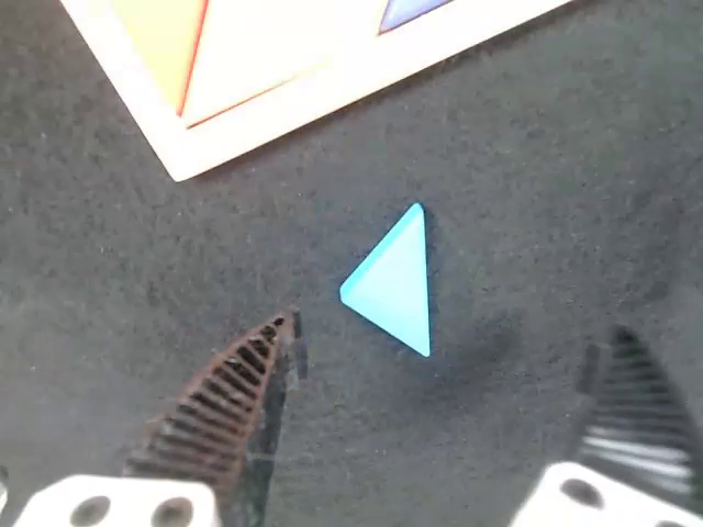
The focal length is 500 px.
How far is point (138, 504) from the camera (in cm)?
7.1
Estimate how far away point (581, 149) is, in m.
0.134
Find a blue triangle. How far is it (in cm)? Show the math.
Location: (393, 284)
Edge pixels: (343, 282), (428, 279)
Apparent size = √((428 − 343)² + (282 − 279)²) = 85 px
True size ≈ 2.5 cm
Depth = focal length × true size ÷ apparent size = 500 × 2.5 ÷ 85 = 14.7 cm
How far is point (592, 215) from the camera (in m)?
0.142
